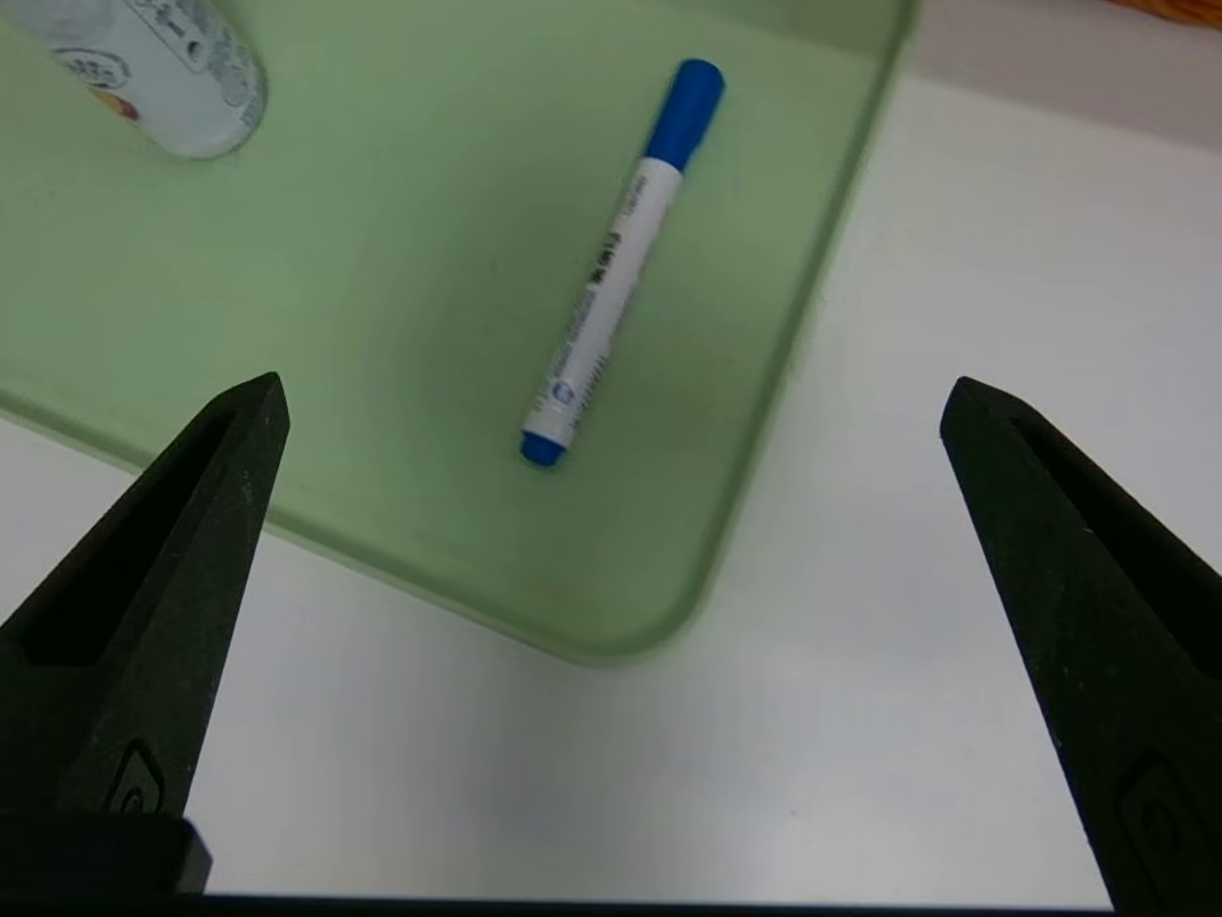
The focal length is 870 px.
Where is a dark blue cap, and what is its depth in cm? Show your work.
Pixel: (698, 84)
Edges: (666, 161), (708, 62)
Size in the image = √((708 − 666)² + (161 − 62)²) = 108 px
Real size ≈ 3.7 cm
Depth = focal length × real size ÷ size in the image = 870 × 3.7 ÷ 108 = 29.8 cm
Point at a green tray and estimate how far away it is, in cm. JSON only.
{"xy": [84, 277], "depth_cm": 33.2}
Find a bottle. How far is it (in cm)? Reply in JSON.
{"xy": [120, 15], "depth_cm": 25.1}
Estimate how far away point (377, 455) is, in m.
0.302
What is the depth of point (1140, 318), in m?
0.272
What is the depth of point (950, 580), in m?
0.268
